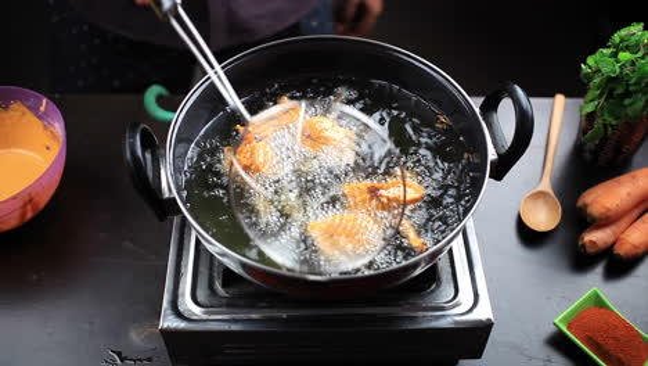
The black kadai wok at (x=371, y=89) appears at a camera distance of 1.090 m.
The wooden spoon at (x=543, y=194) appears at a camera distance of 1.170 m.
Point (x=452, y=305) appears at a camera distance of 0.992 m.
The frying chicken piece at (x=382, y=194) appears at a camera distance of 0.970 m.
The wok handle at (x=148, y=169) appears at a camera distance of 1.013 m.
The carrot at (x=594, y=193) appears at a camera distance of 1.148 m.
